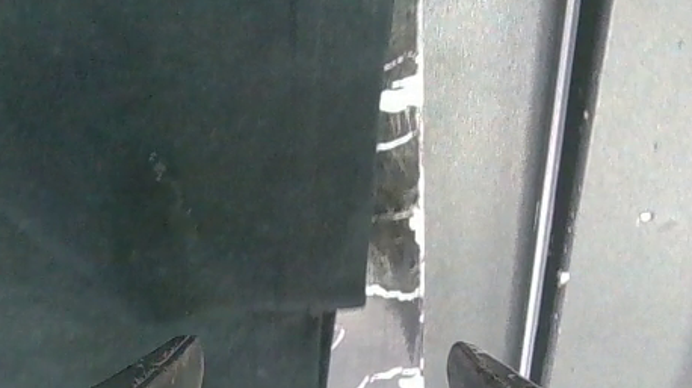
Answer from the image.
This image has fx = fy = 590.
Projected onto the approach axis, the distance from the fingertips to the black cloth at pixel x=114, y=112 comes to 1.6 inches.
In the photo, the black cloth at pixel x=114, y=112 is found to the left of the gripper.
